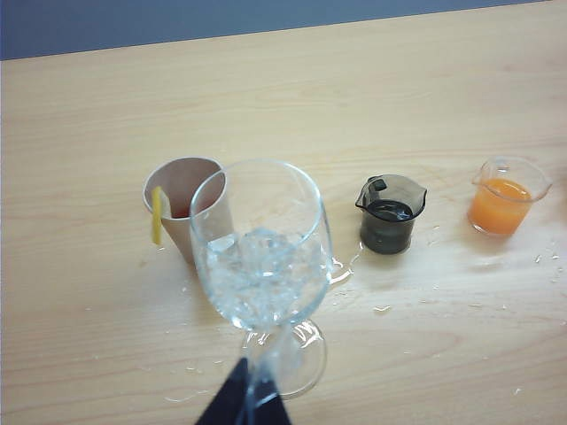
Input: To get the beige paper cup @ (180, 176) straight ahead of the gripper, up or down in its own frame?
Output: Move the gripper down.
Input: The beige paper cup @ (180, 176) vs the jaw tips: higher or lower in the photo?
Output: In the photo, the beige paper cup @ (180, 176) appears higher than the jaw tips.
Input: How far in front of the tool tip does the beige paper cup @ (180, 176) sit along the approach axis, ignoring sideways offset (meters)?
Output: The beige paper cup @ (180, 176): 0.286 m.
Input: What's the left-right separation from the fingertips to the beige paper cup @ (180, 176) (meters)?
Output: 0.099 m to the left, more or less.
